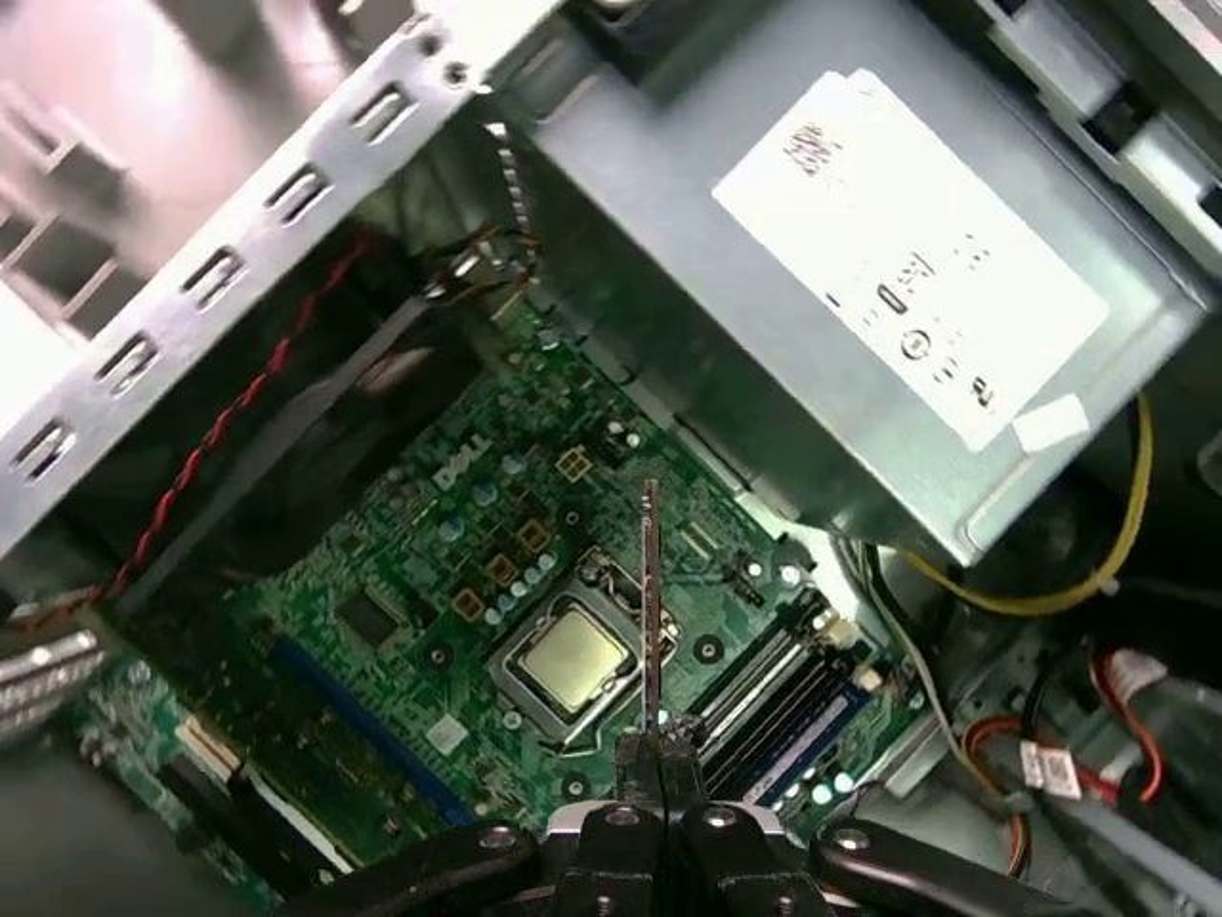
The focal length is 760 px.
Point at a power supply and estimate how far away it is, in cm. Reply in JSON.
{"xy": [869, 287], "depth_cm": 15.9}
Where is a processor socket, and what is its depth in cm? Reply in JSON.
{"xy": [575, 661], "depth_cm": 29.3}
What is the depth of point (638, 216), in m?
0.16
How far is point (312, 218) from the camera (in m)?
0.14
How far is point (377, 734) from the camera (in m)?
0.29
